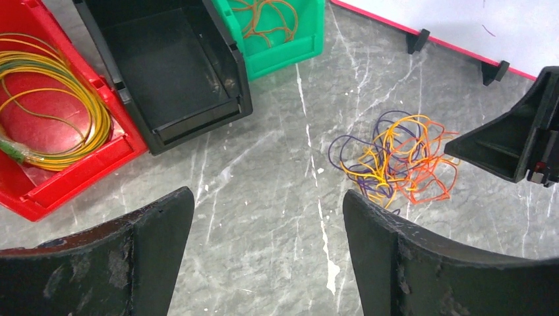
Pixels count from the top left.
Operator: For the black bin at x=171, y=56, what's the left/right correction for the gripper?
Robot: left: 5.0in
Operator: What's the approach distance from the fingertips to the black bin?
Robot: about 9.2in
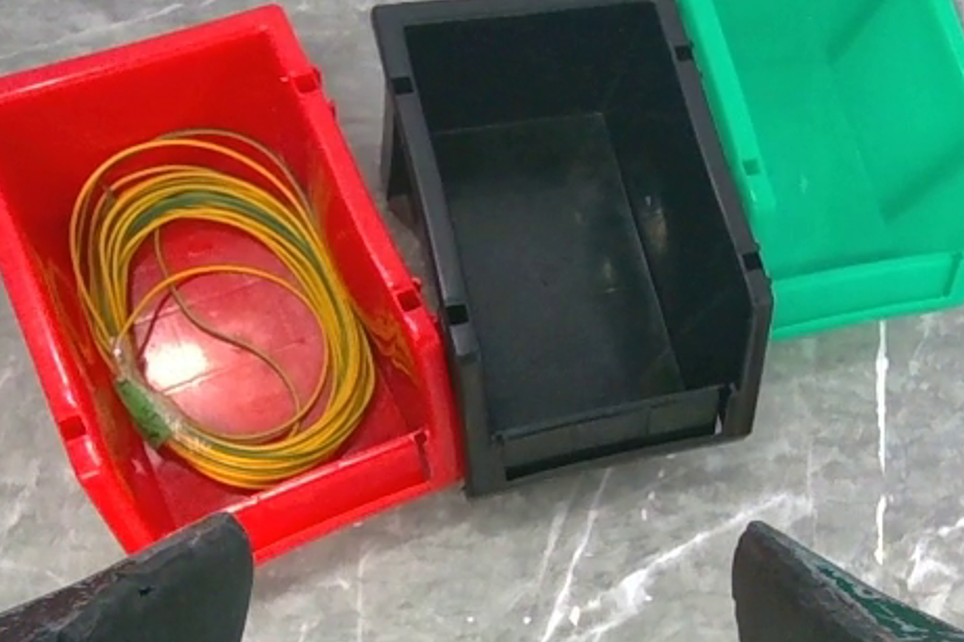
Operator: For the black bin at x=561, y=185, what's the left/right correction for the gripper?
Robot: right: 0.8in
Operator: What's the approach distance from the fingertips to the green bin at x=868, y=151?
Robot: about 11.9in
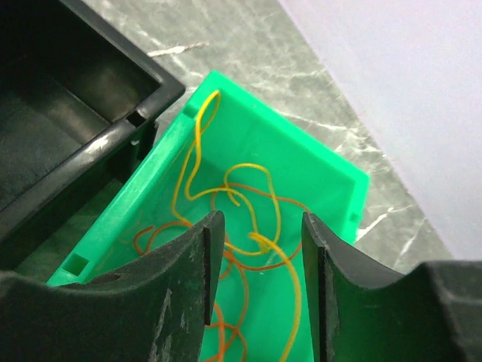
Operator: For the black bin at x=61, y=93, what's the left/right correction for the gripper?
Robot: left: 5.5in
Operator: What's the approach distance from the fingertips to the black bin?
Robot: about 4.1in
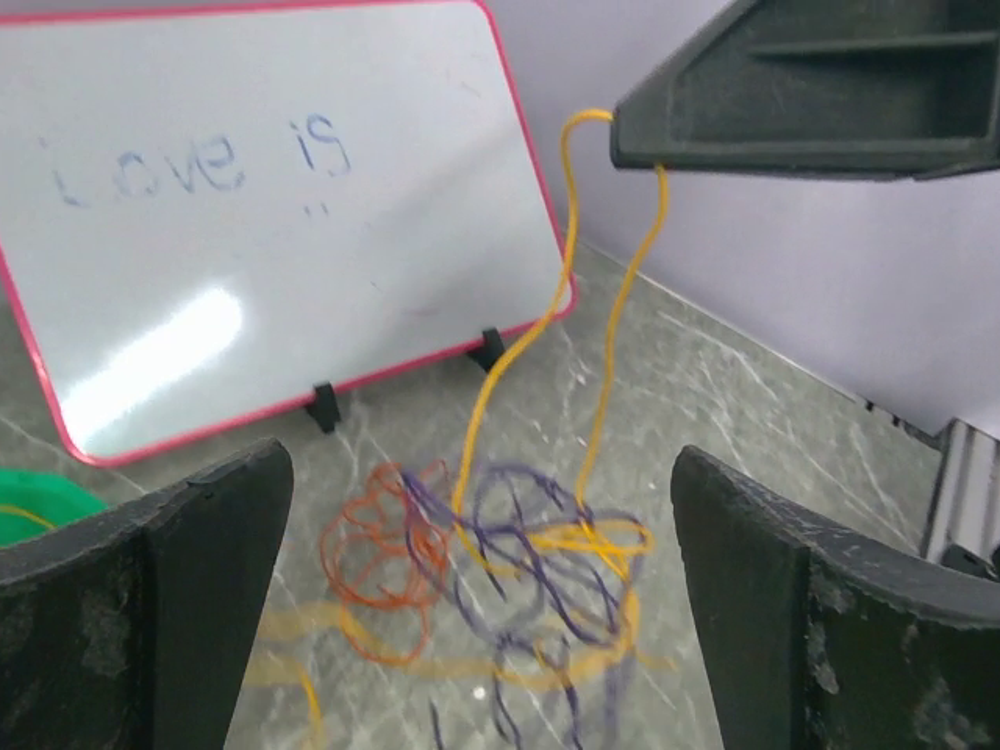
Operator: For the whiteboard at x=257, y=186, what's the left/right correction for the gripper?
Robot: left: 7.2in
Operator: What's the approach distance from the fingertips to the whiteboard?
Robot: about 13.5in
